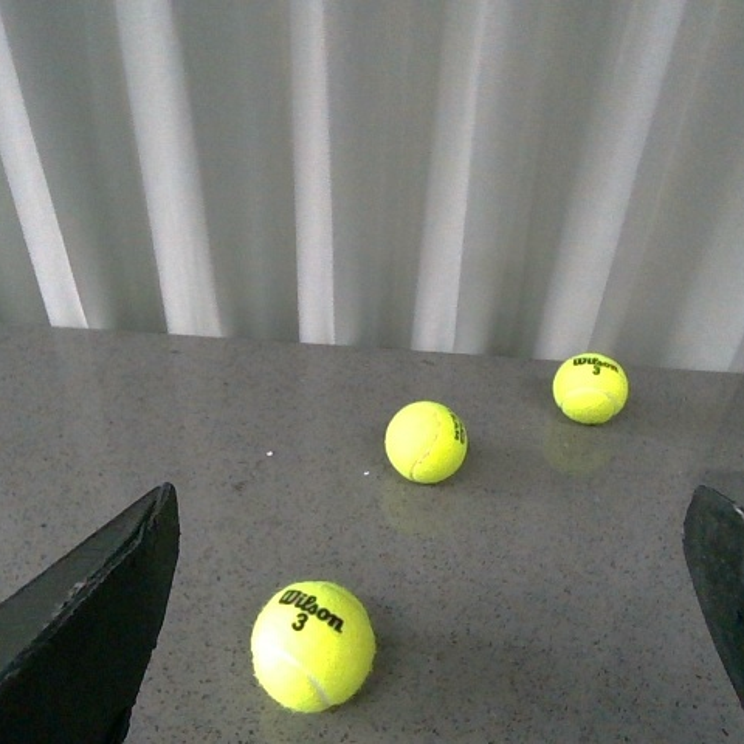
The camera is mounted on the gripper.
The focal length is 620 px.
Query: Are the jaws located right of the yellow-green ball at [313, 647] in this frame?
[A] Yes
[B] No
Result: A
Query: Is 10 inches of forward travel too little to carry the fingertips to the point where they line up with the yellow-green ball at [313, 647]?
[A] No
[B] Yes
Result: A
